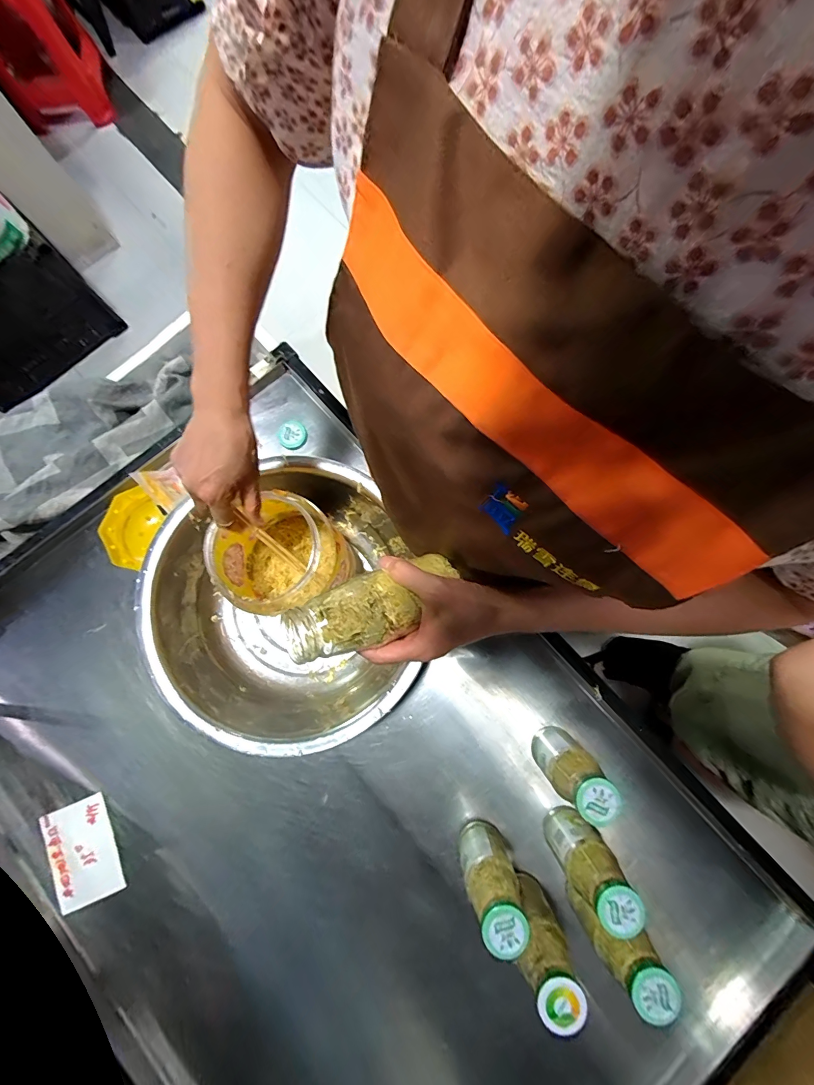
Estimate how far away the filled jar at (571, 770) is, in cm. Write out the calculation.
Edge pixels: (534, 735), (616, 817)
Real span ≈ 15.3 cm
Span in pixels = √((616 − 534)² + (817 − 735)²) = 116 px
Focal length ≈ 400 px
Distance = focal length × real span ÷ span in pixels = 400 × 15.3 ÷ 116 = 52.8 cm
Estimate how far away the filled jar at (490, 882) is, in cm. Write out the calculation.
Edge pixels: (476, 819), (511, 962)
Real span ≈ 18.3 cm
Span in pixels = √((511 − 476)² + (962 − 819)²) = 147 px
Distance = focal length × real span ÷ span in pixels = 400 × 18.3 ÷ 147 = 49.8 cm
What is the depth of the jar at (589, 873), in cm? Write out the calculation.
Edge pixels: (552, 808), (635, 937)
Real span ≈ 19.1 cm
Span in pixels = √((635 − 552)² + (937 − 808)²) = 153 px
Distance = focal length × real span ÷ span in pixels = 400 × 19.1 ÷ 153 = 49.9 cm
